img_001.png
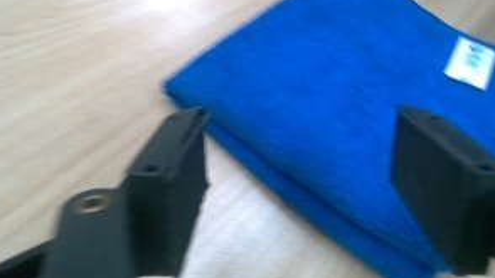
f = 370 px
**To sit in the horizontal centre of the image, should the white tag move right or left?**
left

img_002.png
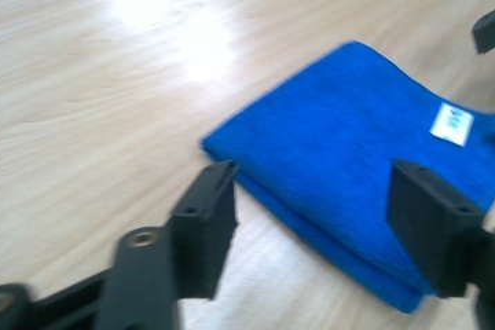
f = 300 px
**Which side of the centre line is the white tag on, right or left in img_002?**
right

